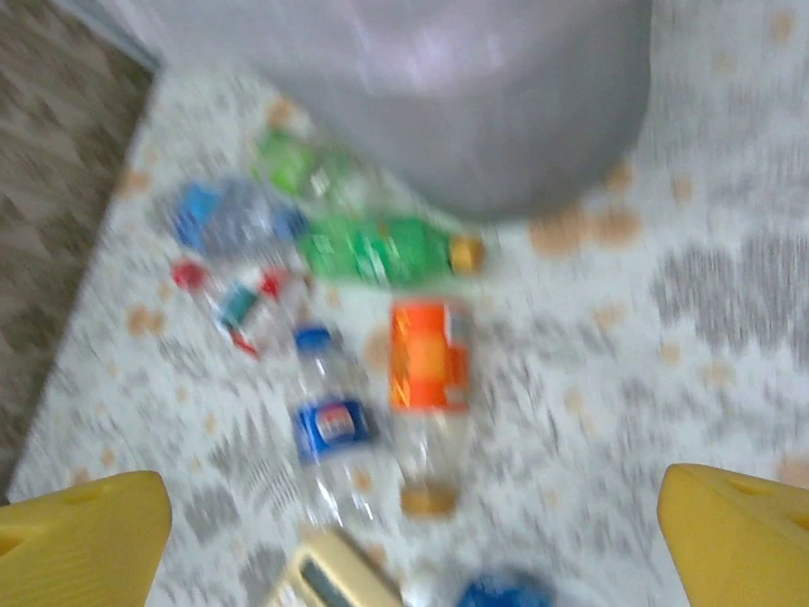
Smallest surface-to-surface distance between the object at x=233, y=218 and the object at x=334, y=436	93 mm
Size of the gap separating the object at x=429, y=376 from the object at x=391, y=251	25 mm
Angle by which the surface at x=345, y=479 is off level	0 deg
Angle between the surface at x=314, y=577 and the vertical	78 deg
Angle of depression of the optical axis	58 deg
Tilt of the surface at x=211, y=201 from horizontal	6 deg
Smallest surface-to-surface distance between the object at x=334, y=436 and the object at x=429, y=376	23 mm
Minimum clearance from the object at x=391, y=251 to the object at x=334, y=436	44 mm
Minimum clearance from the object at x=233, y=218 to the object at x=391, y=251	23 mm
